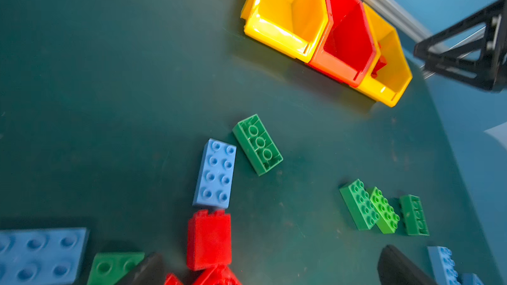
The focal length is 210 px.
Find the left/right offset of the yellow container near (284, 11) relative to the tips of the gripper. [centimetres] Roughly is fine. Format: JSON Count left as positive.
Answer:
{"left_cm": -4}
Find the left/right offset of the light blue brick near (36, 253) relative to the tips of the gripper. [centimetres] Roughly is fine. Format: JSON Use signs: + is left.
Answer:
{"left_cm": 15}
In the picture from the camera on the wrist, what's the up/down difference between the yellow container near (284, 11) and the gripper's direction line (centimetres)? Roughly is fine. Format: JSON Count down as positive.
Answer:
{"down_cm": -11}
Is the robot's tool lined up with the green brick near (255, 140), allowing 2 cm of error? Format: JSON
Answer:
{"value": false}
